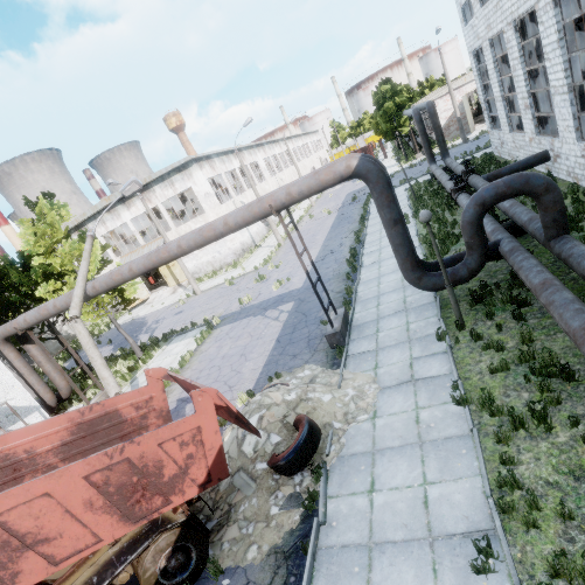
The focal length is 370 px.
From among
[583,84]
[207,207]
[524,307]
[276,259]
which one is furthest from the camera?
[207,207]

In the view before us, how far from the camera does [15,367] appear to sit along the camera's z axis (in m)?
16.6

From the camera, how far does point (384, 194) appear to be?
10281 millimetres

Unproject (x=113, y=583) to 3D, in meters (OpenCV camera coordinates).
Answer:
(-3.23, 5.27, 6.51)

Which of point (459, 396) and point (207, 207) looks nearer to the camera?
point (459, 396)

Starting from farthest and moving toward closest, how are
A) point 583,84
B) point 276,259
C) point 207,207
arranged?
point 207,207 → point 276,259 → point 583,84

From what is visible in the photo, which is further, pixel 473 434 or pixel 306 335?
pixel 306 335

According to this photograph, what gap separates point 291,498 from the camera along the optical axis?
748 cm

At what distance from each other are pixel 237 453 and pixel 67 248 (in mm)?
15670

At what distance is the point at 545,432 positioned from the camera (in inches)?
250

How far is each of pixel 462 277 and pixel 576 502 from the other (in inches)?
259

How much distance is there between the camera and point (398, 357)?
10.4 metres

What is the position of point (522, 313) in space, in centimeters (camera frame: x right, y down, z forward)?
(576, 54, 925)

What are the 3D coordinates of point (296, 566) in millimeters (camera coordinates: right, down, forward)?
(61, 4762, 6208)

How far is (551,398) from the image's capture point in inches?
266

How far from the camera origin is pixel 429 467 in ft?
22.3

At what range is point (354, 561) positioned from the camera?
5852 mm

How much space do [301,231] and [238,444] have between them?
2864cm

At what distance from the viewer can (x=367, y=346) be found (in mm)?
11683

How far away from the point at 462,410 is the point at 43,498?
24.9ft

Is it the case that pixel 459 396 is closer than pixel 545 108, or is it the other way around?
pixel 459 396

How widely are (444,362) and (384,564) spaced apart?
5.07m

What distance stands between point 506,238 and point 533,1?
10.5 metres
